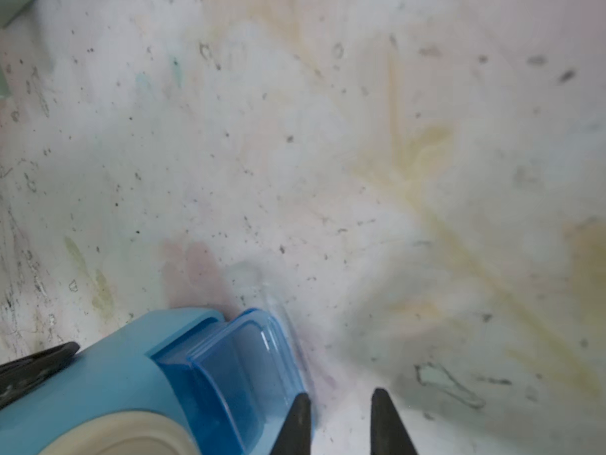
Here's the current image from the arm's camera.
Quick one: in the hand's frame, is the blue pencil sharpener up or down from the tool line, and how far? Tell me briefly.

Nudge it 3 mm down.

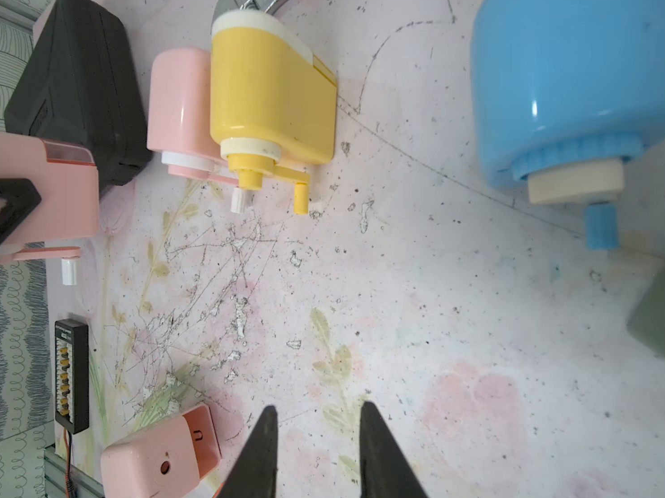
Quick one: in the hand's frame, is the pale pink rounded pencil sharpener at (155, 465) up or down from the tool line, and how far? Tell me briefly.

Nudge it 156 mm down.

